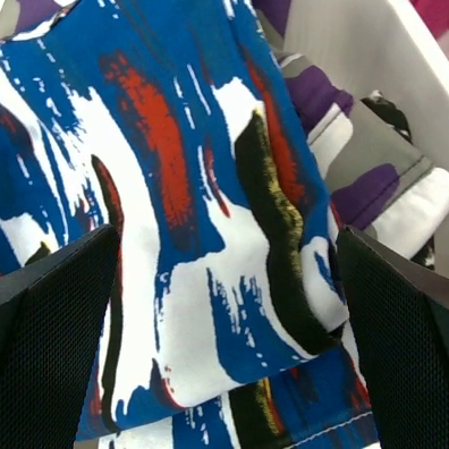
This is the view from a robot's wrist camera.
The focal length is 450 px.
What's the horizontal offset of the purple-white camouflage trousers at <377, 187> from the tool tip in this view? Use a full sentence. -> Relative to the jaws, the side-to-side position of the purple-white camouflage trousers at <377, 187> is 8.3 cm to the right.
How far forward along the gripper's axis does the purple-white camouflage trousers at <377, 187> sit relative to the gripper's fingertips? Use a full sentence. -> Along the gripper's pointing direction, the purple-white camouflage trousers at <377, 187> lie ahead of the fingertips by 7.2 cm.
